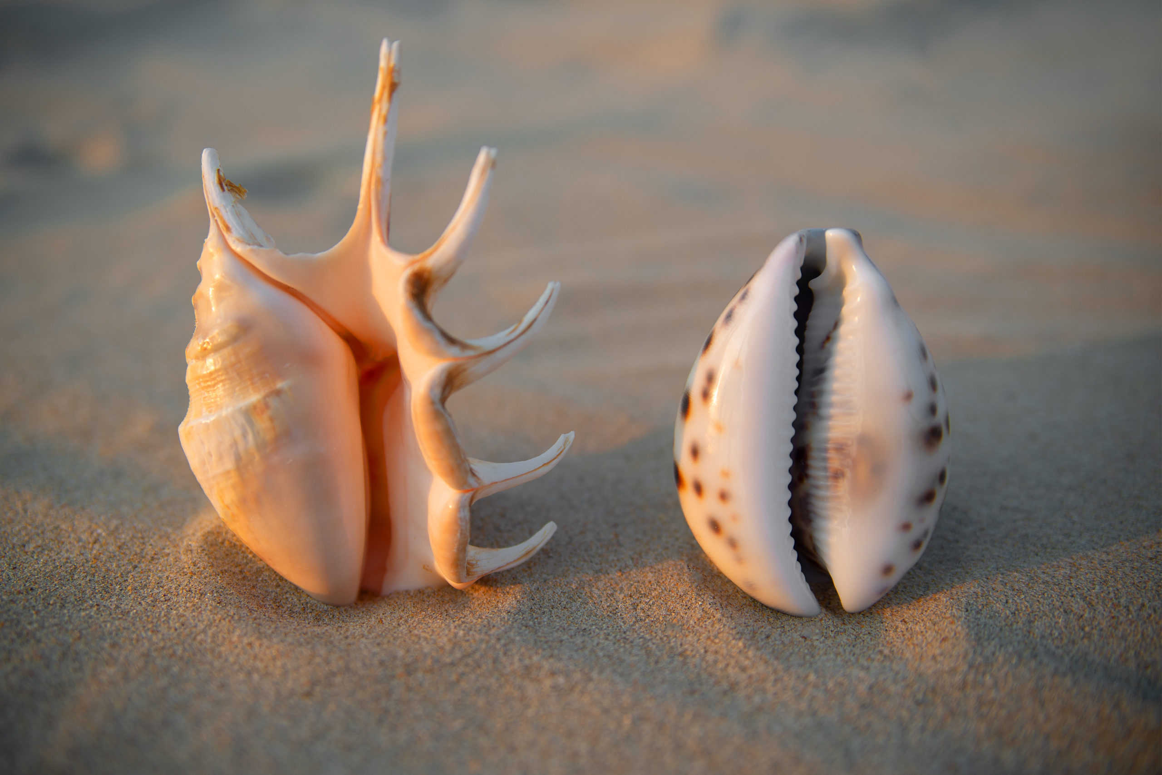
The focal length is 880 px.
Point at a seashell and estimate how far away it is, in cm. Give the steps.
Location: (347, 393)
Opposite edges: (379, 593), (384, 44)
Span in pixels = sqrt((384 - 379)^2 + (593 - 44)^2) = 549 px
Real span: about 11.8 cm
Depth = focal length * real span / span in pixels = 880 * 11.8 / 549 = 18.9 cm
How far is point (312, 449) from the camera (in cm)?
18.7
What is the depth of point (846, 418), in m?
0.18
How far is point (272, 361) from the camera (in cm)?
18.6
